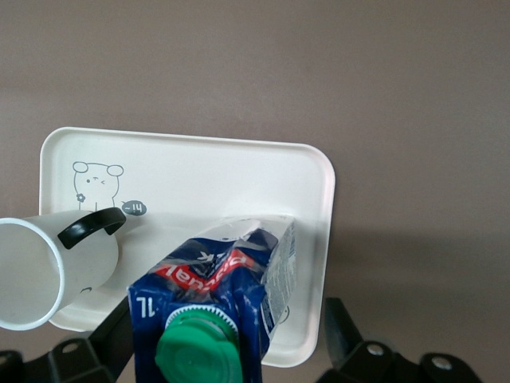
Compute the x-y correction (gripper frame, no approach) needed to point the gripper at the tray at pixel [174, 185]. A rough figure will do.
Left by 7 centimetres, up by 5 centimetres.
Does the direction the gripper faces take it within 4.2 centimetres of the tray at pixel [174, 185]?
Nope.
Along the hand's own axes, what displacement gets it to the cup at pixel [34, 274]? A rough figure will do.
Left by 21 centimetres, down by 4 centimetres, forward by 13 centimetres.
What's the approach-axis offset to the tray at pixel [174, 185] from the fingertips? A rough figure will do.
Approximately 16 centimetres.
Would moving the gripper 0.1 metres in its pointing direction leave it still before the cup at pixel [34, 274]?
Yep.
